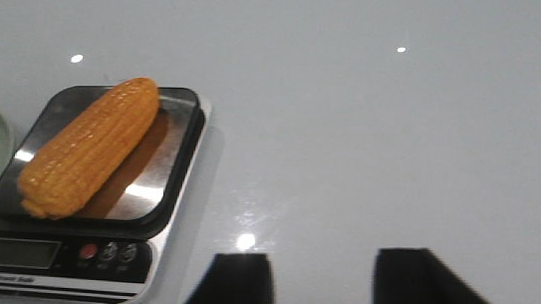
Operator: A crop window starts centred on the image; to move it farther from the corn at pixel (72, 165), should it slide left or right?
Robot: Right.
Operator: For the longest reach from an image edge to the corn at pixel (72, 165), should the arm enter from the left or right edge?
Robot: Right.
